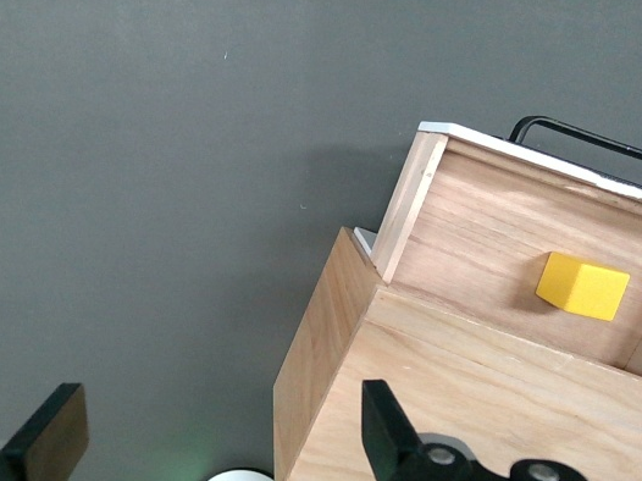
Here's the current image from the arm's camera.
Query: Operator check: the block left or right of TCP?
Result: right
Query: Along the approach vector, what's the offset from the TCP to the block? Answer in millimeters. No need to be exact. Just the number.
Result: 282
